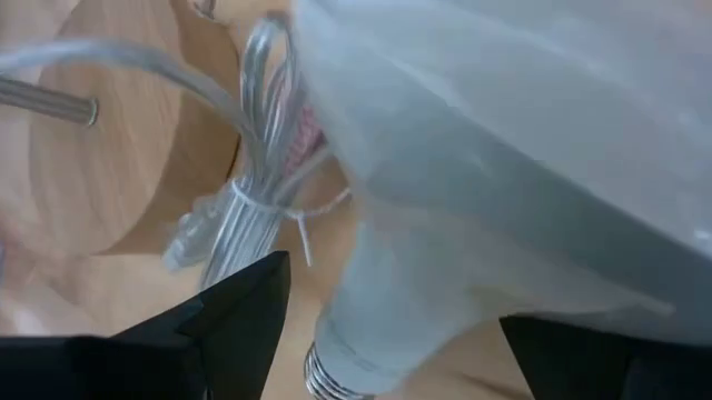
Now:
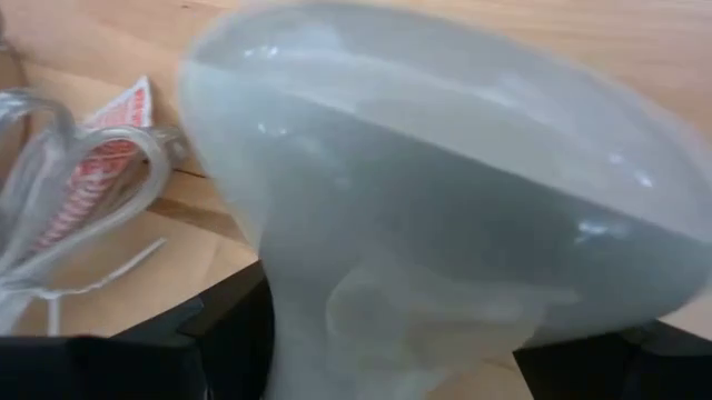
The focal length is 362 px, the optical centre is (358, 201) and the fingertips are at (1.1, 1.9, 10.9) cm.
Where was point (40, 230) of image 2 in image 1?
[287, 155]
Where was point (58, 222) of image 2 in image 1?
[297, 148]
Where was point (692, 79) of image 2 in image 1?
out of view
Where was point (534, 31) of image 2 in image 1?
out of view
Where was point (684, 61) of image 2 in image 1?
out of view
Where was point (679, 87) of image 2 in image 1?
out of view
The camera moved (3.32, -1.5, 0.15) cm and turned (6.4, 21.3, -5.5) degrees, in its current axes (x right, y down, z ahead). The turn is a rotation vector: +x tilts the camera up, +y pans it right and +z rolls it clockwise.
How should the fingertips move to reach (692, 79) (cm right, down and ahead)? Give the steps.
Same point in image 1: out of view, so can't triangulate
Depth ≈ 9.1 cm
Right of the camera = (x - centre x) × depth / focal length = (692 - 358) × 9.1 / 362 = 8.4 cm
Down from the camera = (y - centre y) × depth / focal length = (79 - 201) × 9.1 / 362 = -3.1 cm
Offset = (right, down, depth) - fingertips = (8.4, -3.1, 9.1) - (1.1, 1.9, 10.9) = (7.3, -5.0, -1.8) cm
Would closing now pinch that exact spot? no
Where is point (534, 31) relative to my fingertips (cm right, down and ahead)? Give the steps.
Same point in image 1: out of view, so can't triangulate
Depth ≈ 10.2 cm
Right of the camera = (x - centre x) × depth / focal length = (534 - 358) × 10.2 / 362 = 5.0 cm
Down from the camera = (y - centre y) × depth / focal length = (31 - 201) × 10.2 / 362 = -4.8 cm
Offset = (right, down, depth) - fingertips = (5.0, -4.8, 10.2) - (1.1, 1.9, 10.9) = (3.9, -6.7, -0.7) cm
Would closing now pinch that exact spot? no
